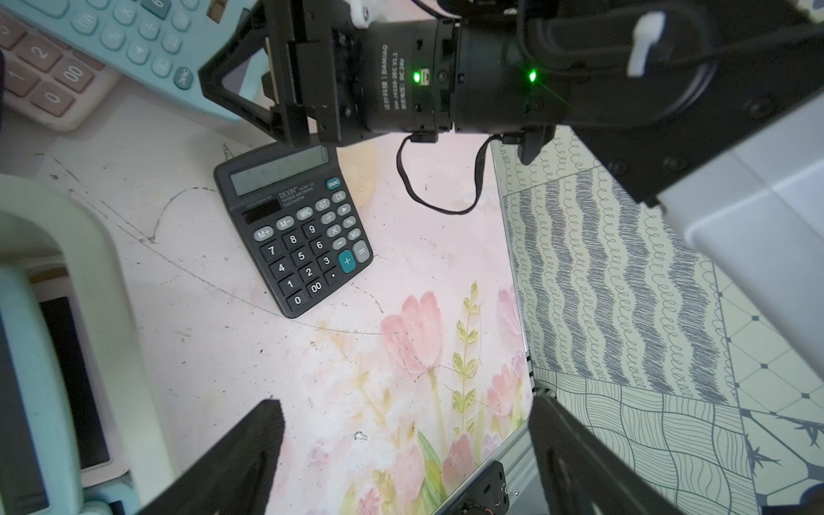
**Right or left: which way to slide the gripper toward the blue calculator at x=156, y=40?**
left

**Please find the distance between the black calculator at x=284, y=192 and the gripper's fingertips. Use cm. Number only.**
24.0

**remaining end effector advance to the blue calculator at x=156, y=40, in cm? Number only.**
20.9

